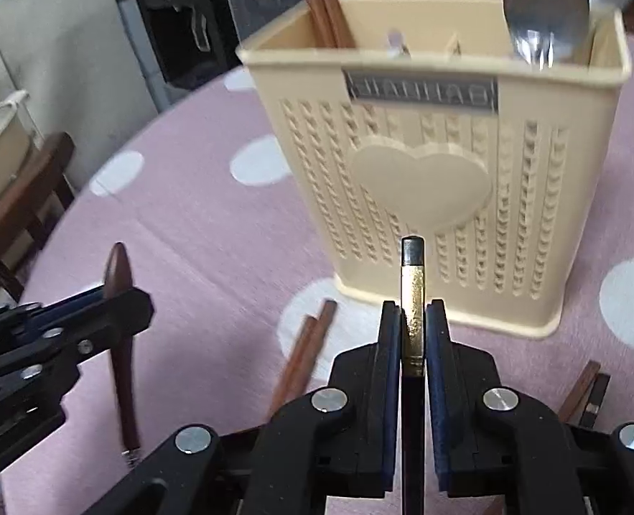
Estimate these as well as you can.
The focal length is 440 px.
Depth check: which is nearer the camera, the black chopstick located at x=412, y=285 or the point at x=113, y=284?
The black chopstick located at x=412, y=285

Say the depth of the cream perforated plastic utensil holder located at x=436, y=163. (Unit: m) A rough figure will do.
0.15 metres

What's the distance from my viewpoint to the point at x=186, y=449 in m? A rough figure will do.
0.07 metres

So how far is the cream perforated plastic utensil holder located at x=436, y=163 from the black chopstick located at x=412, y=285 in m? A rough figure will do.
0.05 metres

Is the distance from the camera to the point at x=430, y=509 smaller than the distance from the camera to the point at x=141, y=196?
Yes

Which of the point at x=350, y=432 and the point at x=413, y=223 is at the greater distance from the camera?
The point at x=413, y=223

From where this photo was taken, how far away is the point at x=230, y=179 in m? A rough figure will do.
0.38 metres

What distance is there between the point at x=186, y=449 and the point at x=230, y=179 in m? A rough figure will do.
0.32 metres

